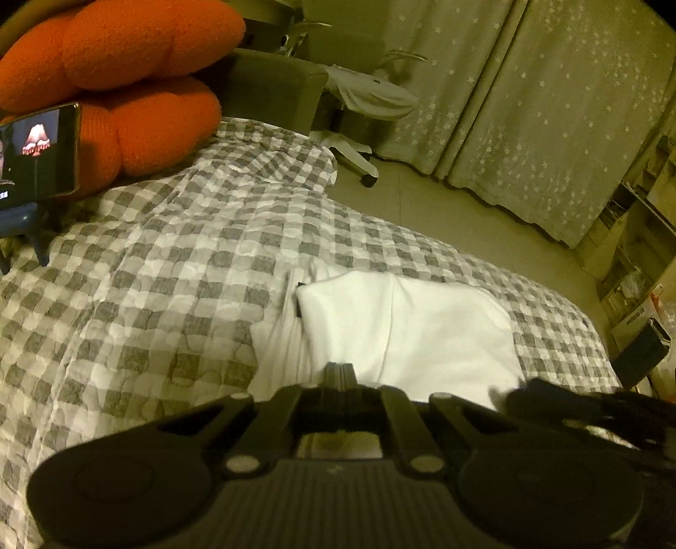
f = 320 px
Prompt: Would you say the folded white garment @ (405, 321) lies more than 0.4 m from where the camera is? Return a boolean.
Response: false

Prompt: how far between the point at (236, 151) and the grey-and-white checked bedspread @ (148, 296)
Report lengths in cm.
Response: approximately 29.2 cm

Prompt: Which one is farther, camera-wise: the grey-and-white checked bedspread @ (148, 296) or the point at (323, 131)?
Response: the point at (323, 131)

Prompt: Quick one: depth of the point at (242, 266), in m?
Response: approximately 0.229 m

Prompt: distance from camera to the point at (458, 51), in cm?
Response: approximately 116.6 cm

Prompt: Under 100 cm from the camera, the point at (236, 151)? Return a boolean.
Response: true

